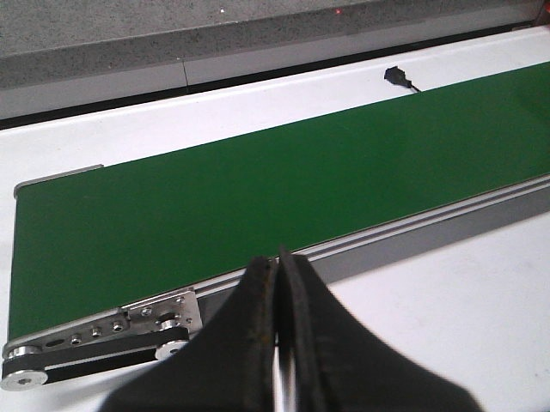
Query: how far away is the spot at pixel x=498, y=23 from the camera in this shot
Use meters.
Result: 0.681 meters or so.
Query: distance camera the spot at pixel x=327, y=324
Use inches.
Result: 3.2 inches.
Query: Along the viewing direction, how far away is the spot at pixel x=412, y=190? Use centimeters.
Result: That's 37.4 centimeters.
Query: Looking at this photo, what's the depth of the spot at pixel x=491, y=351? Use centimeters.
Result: Close to 34.8 centimeters.
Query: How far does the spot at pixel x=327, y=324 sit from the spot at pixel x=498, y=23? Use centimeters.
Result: Around 75.2 centimeters, point to point.
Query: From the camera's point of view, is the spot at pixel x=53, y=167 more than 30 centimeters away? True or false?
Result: true
